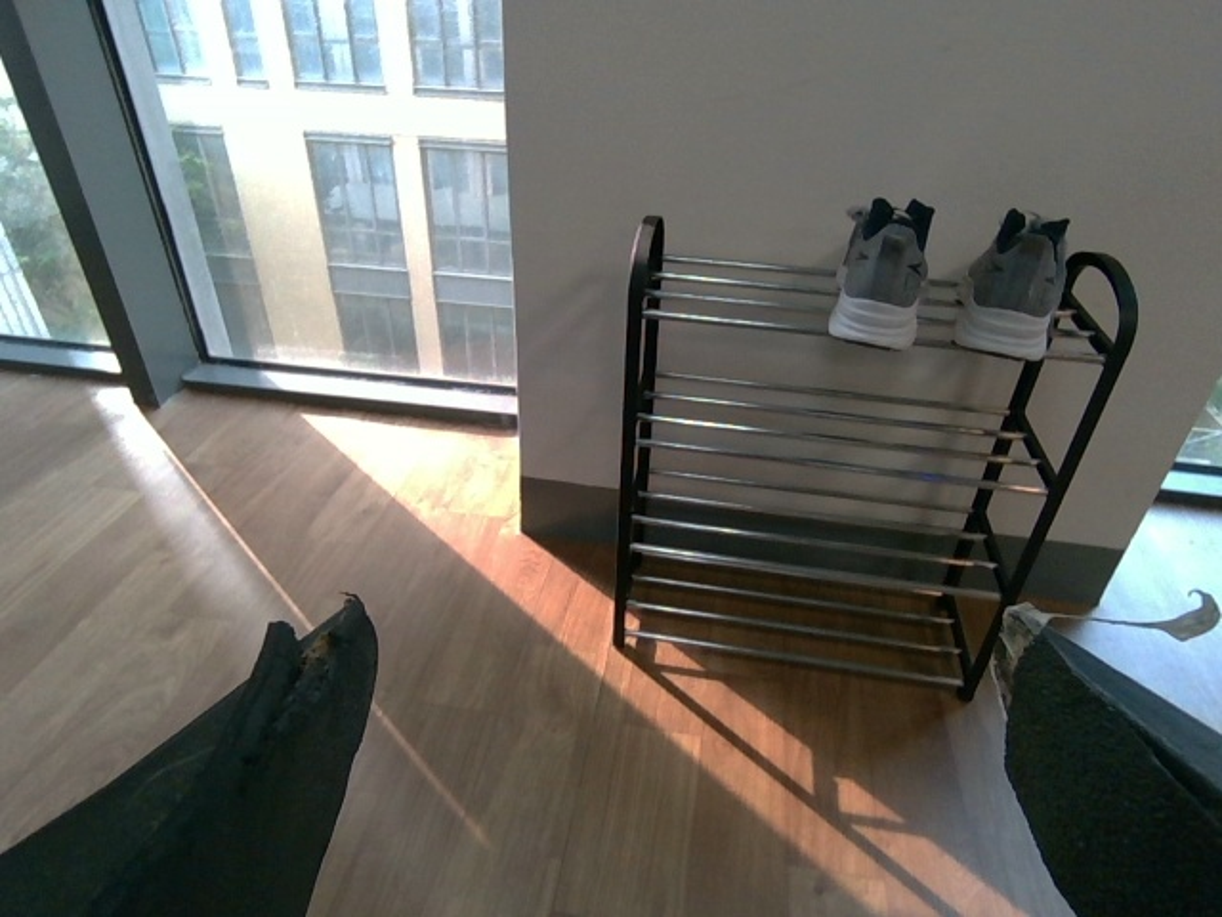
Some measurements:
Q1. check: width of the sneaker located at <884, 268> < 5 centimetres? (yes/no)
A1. No.

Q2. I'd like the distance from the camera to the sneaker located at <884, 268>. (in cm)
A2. I'd say 69.5 centimetres.

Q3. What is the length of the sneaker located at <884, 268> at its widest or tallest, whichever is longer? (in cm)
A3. Roughly 12.4 centimetres.

